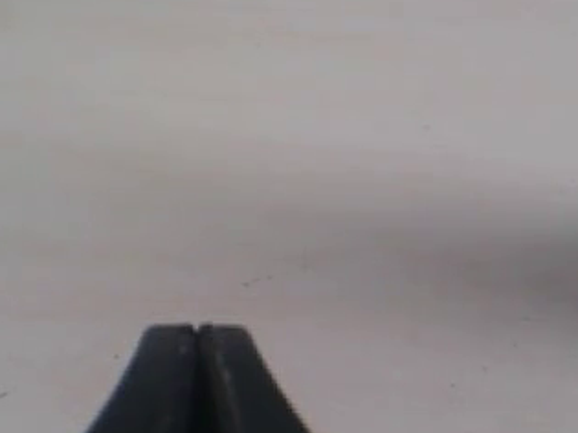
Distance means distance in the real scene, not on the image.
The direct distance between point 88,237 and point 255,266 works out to 7.6 centimetres.
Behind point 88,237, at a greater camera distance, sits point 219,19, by 16.6 centimetres.
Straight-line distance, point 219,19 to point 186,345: 47.6 centimetres.
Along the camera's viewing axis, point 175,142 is 45.7 centimetres out.
